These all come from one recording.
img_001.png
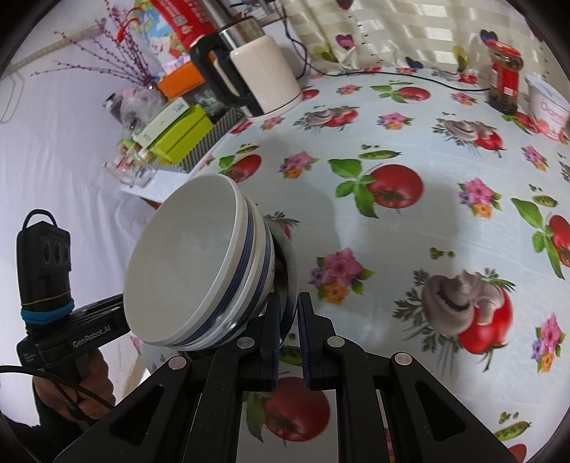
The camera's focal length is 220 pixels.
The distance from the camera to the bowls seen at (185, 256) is 15.0 cm.
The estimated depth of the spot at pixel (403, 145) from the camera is 23.8 cm.
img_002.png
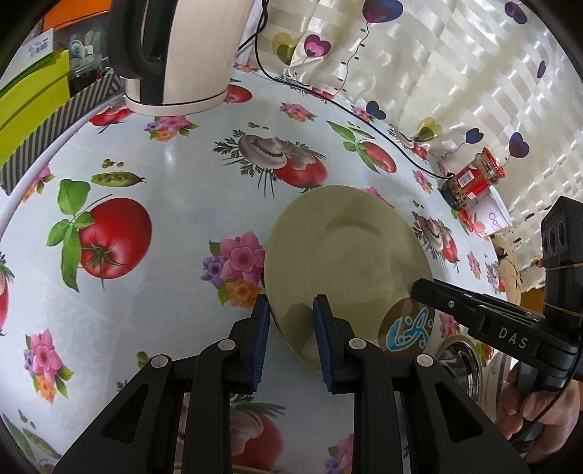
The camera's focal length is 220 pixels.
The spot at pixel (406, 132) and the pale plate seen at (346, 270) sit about 40.7 cm from each other.
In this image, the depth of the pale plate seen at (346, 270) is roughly 15.4 cm.
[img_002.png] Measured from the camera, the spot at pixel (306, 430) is 11.6 cm away.
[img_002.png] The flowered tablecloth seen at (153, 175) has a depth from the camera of 16.0 cm.
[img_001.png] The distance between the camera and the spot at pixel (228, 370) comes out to 6.2 cm.
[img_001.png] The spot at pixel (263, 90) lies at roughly 36.3 cm from the camera.
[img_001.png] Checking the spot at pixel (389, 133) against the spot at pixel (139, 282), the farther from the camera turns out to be the spot at pixel (389, 133).
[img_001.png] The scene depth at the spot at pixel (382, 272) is 18.3 cm.
